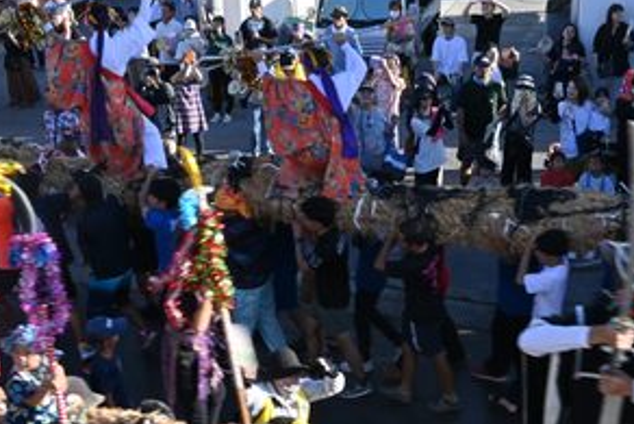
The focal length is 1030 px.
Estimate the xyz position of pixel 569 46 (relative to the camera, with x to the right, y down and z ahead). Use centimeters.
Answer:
(299, -195, 1223)

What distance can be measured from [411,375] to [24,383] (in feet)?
10.2

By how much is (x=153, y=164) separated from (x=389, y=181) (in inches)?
76.0

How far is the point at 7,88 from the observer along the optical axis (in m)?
16.2

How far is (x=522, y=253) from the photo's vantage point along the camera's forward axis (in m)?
6.74

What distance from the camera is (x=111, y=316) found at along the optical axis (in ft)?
23.8

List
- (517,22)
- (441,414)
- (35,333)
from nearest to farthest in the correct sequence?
1. (35,333)
2. (441,414)
3. (517,22)

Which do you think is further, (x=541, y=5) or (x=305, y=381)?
(x=541, y=5)

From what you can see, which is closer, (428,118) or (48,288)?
(48,288)

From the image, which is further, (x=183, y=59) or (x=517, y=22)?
(x=517, y=22)

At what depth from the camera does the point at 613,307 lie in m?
3.87

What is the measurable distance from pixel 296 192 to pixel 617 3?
7.58m

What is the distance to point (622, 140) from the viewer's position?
8.50 metres

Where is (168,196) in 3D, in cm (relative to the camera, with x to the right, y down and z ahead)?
(-98, -10, 674)

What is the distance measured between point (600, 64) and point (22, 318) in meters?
8.59

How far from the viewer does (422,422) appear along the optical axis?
6771 millimetres

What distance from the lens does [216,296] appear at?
481 cm

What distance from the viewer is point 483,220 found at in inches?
270

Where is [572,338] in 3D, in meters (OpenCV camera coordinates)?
(0.92, 0.45, 3.69)

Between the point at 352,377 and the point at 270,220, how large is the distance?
49.0 inches

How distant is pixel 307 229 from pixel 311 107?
989 mm

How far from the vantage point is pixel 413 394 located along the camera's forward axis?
7077 millimetres

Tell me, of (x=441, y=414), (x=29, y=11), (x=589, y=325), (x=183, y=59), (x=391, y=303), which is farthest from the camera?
(x=29, y=11)
